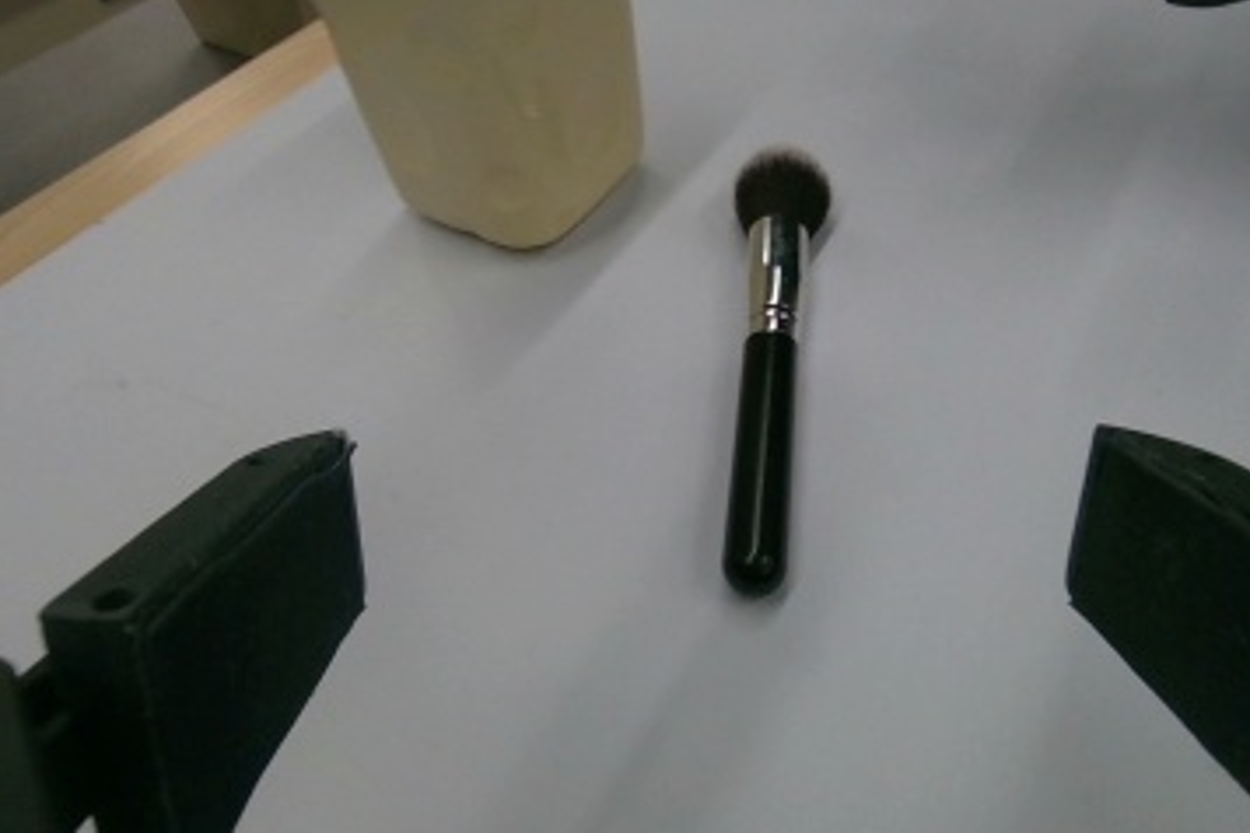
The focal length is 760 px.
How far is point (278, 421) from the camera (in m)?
0.249
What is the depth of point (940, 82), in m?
0.325
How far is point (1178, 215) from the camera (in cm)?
26.2
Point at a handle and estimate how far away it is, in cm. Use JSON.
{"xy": [768, 386], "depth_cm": 21.7}
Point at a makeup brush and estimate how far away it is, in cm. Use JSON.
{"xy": [782, 194], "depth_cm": 25.7}
